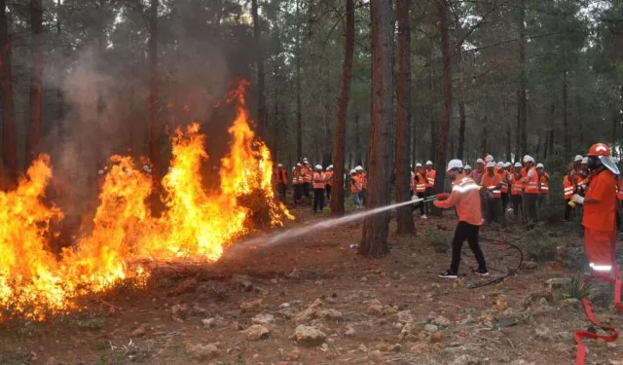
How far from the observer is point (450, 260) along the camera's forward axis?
962 cm

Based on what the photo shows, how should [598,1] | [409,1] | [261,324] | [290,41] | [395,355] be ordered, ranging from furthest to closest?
[290,41], [598,1], [409,1], [261,324], [395,355]

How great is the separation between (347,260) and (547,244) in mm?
3629

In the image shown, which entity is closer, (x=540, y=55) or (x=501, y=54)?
(x=501, y=54)

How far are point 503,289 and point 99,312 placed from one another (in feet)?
17.4

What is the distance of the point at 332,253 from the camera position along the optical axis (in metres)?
10.1

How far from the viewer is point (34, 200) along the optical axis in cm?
769

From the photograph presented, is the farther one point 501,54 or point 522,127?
point 522,127

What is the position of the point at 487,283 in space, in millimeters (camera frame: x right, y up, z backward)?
(2544, -1466, -7617)

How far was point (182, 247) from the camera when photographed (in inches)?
382

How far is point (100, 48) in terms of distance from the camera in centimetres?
2052

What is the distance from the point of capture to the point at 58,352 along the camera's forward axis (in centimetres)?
526

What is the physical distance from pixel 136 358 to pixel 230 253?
517 centimetres

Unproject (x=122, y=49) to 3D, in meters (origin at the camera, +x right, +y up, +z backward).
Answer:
(-7.98, 5.62, -22.19)

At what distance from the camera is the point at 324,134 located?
33.4m

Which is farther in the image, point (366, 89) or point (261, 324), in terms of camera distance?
point (366, 89)

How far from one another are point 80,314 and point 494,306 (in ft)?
16.1

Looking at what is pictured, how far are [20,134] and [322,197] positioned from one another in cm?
1824

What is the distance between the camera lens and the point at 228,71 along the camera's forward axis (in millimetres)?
18172

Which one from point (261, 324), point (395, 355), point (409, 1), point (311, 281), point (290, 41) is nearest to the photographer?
point (395, 355)

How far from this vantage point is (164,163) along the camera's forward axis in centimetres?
2584

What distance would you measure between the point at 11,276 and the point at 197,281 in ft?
7.99

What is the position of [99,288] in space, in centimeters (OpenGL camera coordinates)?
(-290, -145, -720)
